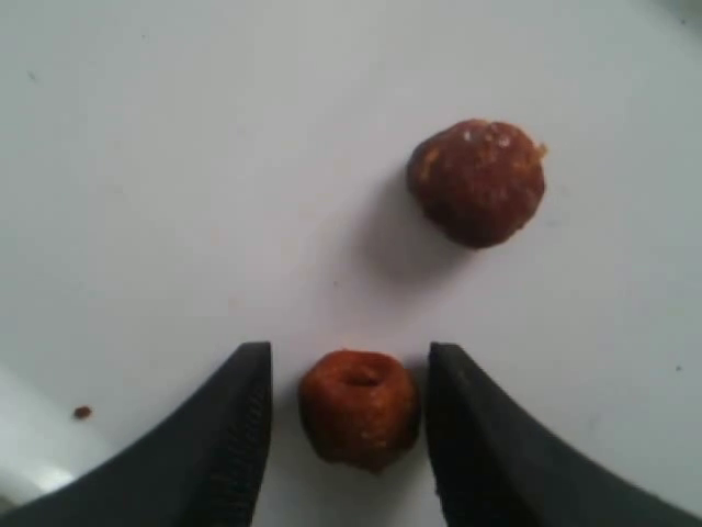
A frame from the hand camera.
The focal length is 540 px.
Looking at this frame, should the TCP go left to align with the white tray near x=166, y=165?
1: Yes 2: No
1

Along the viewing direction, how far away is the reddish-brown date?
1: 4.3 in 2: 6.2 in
1

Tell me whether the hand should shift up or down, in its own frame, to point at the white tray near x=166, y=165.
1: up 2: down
1

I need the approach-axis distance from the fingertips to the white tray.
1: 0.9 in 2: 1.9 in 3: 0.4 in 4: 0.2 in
1

